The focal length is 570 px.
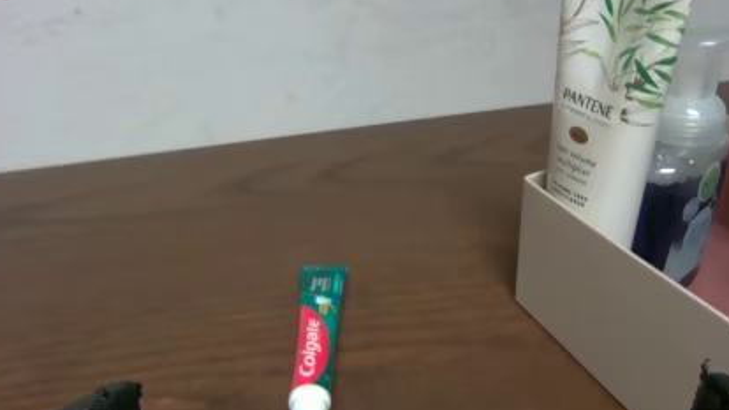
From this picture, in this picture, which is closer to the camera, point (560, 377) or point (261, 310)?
point (560, 377)

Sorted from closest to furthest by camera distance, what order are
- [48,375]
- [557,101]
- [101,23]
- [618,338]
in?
[618,338] < [557,101] < [48,375] < [101,23]

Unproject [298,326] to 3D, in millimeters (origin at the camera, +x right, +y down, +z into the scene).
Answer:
(-41, 76, 364)

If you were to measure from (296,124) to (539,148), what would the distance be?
0.835 ft

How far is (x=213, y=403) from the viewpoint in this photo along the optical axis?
31.8 cm

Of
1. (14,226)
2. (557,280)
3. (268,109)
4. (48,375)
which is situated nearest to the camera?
(557,280)

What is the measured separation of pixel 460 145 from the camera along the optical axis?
1.875 ft

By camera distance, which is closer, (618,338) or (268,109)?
(618,338)

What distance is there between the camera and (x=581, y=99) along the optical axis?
0.906 ft

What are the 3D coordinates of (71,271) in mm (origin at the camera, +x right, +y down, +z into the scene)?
(-216, 49, 438)

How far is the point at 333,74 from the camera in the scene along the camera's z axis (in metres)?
0.595

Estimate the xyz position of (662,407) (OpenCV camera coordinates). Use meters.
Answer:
(0.139, 0.094, 0.254)

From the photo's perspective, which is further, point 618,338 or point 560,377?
point 560,377

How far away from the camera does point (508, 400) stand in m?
0.299

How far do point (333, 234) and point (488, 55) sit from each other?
0.951 feet

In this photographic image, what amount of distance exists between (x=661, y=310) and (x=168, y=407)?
25.6 centimetres

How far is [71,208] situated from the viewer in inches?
20.50

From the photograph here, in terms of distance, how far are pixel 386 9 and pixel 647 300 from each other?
0.416m

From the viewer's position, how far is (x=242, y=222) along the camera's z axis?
0.478m

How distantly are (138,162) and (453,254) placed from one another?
0.351m

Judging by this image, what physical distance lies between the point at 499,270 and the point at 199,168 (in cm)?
32.0

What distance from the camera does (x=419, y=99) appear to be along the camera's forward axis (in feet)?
2.043

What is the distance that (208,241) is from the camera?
1.503ft
